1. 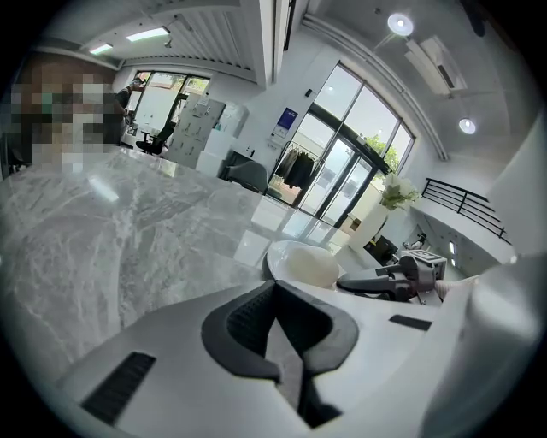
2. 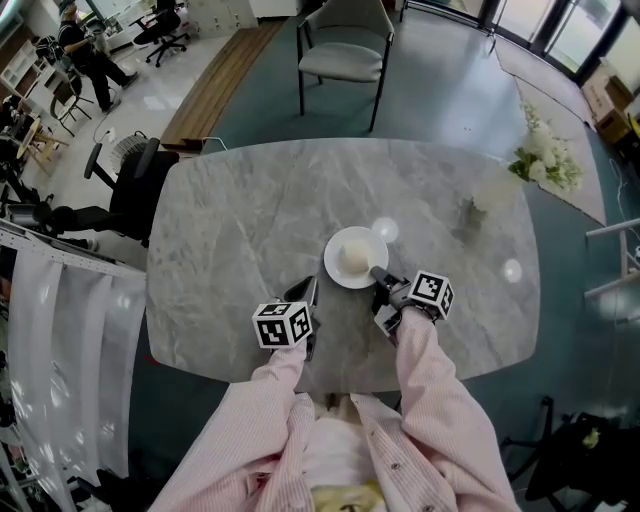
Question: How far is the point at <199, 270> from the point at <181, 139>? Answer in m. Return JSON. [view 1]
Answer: {"answer_m": 3.25}

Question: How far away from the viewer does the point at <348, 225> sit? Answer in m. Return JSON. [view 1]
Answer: {"answer_m": 3.37}

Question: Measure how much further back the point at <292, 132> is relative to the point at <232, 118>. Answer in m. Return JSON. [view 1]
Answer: {"answer_m": 0.43}

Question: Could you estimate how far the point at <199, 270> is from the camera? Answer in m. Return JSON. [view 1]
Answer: {"answer_m": 0.12}

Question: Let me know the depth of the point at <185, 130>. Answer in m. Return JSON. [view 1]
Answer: {"answer_m": 2.08}

